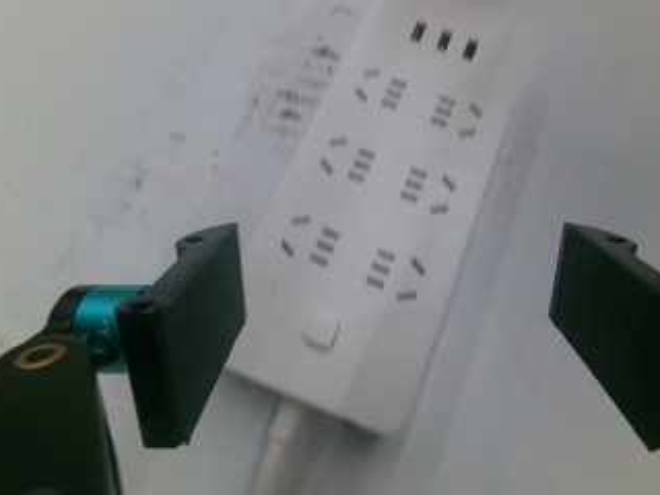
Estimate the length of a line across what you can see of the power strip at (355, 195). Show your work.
True size ≈ 8.3 cm
Opposite edges: (288, 173), (468, 232)
Size in the image = √((468 - 288)² + (232 - 173)²) = 189 px
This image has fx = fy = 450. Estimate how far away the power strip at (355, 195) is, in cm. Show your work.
Depth = focal length × true size / size in the image = 450 × 8.3 / 189 = 19.8 cm
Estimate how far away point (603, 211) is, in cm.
23.1
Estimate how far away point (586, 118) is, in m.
0.248
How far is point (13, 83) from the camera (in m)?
0.242
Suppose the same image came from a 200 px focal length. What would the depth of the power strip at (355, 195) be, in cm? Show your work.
Depth = focal length × true size / size in the image = 200 × 8.3 / 189 = 8.8 cm
